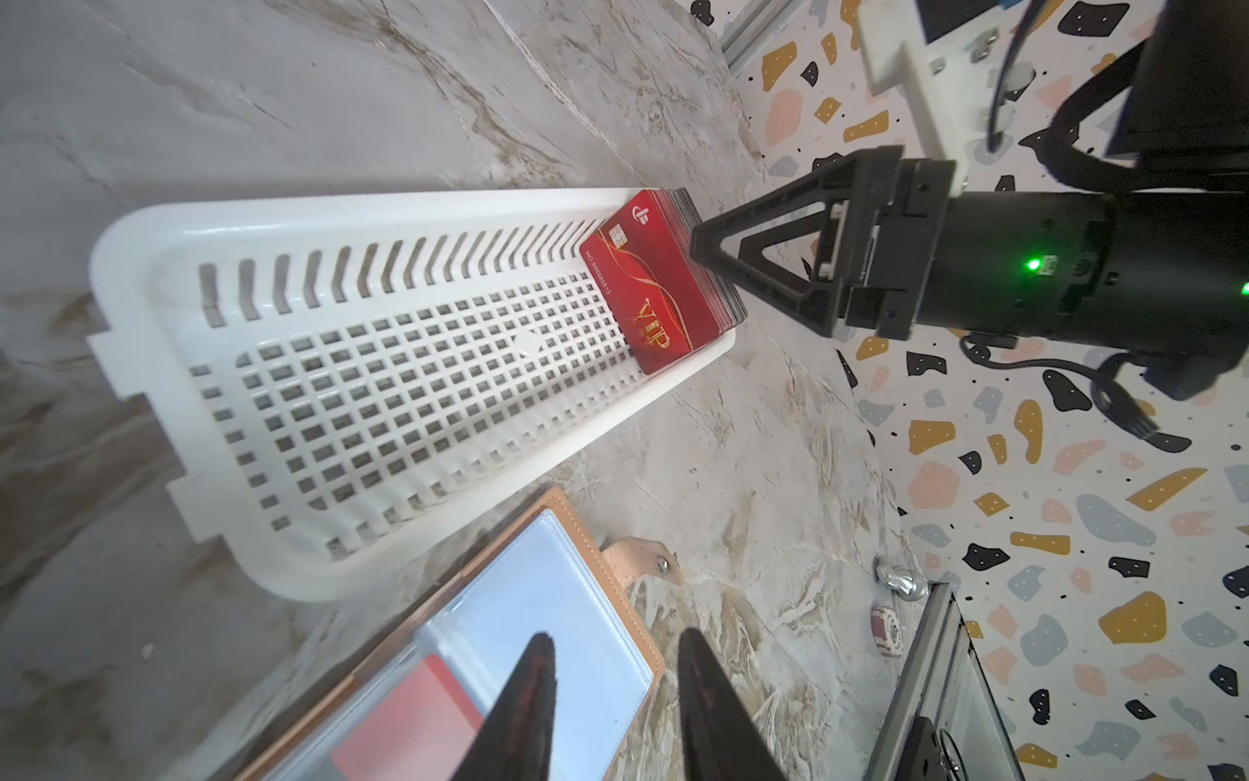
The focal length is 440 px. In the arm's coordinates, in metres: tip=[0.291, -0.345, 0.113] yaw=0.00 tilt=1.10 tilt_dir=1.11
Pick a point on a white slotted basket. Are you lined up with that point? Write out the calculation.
White slotted basket: at (134, 271)
Spot straight below the gripper: (450, 647)
Error right in the image ~ -0.105 m
Error up in the image ~ 0.078 m
Image right, in the arm's axes = (cos(yaw), sin(yaw)) = (cos(0.00), sin(0.00)) = (1.000, 0.000)
Image up, in the arm's axes = (-sin(yaw), cos(yaw)) = (0.000, 1.000)
Move = error right * image right + error up * image up = -0.105 * (1.000, 0.000) + 0.078 * (0.000, 1.000) = (-0.105, 0.078) m
Target = tip + move = (0.291, -0.345) + (-0.105, 0.078) = (0.186, -0.267) m
Length of the move = sqrt((-0.105)**2 + 0.078**2) = 0.131 m
Lined up (within 0.02 m)? 0.131 >= 0.02, so no
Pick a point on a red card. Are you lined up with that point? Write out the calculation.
Red card: at (406, 716)
Spot straight below the gripper: (450, 647)
Error right in the image ~ -0.010 m
Error up in the image ~ -0.019 m
Image right, in the arm's axes = (cos(yaw), sin(yaw)) = (cos(0.00), sin(0.00)) = (1.000, 0.000)
Image up, in the arm's axes = (-sin(yaw), cos(yaw)) = (0.000, 1.000)
Move = error right * image right + error up * image up = -0.010 * (1.000, 0.000) + (-0.019) * (0.000, 1.000) = (-0.010, -0.019) m
Target = tip + move = (0.291, -0.345) + (-0.010, -0.019) = (0.281, -0.364) m
Length of the move = sqrt((-0.010)**2 + (-0.019)**2) = 0.021 m
Lined up (within 0.02 m)? 0.021 >= 0.02, so no
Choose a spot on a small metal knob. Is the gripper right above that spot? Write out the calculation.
Small metal knob: at (899, 586)
Spot straight below the gripper: (450, 647)
Error right in the image ~ 0.428 m
Error up in the image ~ 0.043 m
Image right, in the arm's axes = (cos(yaw), sin(yaw)) = (cos(0.00), sin(0.00)) = (1.000, 0.000)
Image up, in the arm's axes = (-sin(yaw), cos(yaw)) = (0.000, 1.000)
Move = error right * image right + error up * image up = 0.428 * (1.000, 0.000) + 0.043 * (0.000, 1.000) = (0.428, 0.043) m
Target = tip + move = (0.291, -0.345) + (0.428, 0.043) = (0.719, -0.302) m
Length of the move = sqrt(0.428**2 + 0.043**2) = 0.430 m
Lined up (within 0.02 m)? 0.430 >= 0.02, so no
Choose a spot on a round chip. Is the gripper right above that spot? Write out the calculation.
Round chip: at (886, 629)
Spot straight below the gripper: (450, 647)
Error right in the image ~ 0.390 m
Error up in the image ~ 0.007 m
Image right, in the arm's axes = (cos(yaw), sin(yaw)) = (cos(0.00), sin(0.00)) = (1.000, 0.000)
Image up, in the arm's axes = (-sin(yaw), cos(yaw)) = (0.000, 1.000)
Move = error right * image right + error up * image up = 0.390 * (1.000, 0.000) + 0.007 * (0.000, 1.000) = (0.390, 0.007) m
Target = tip + move = (0.291, -0.345) + (0.390, 0.007) = (0.681, -0.338) m
Length of the move = sqrt(0.390**2 + 0.007**2) = 0.390 m
Lined up (within 0.02 m)? 0.390 >= 0.02, so no
